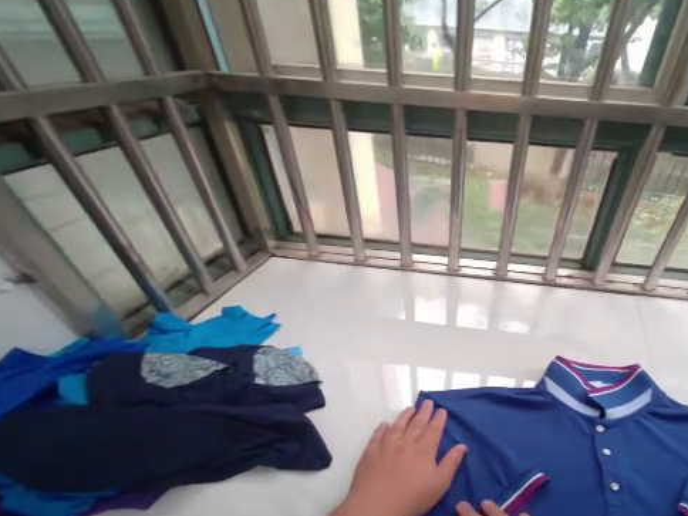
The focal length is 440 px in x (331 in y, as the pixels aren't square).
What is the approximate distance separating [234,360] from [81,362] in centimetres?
16.1

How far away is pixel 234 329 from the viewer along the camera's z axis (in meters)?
0.78

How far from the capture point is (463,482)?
461 mm

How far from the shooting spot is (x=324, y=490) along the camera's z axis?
48.9 centimetres

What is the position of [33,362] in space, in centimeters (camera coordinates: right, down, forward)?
(-34.3, 16.7, 63.4)

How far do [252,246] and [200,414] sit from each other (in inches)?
22.29

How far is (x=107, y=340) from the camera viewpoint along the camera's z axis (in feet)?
2.33

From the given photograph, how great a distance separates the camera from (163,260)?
873 millimetres

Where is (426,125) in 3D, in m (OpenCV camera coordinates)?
(0.144, -0.295, 0.777)

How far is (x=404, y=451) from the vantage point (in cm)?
49.2

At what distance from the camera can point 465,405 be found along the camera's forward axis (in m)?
0.57

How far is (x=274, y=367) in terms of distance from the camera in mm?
678

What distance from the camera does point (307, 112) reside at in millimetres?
915

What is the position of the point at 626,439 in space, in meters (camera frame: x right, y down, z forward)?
(0.354, 0.309, 0.465)
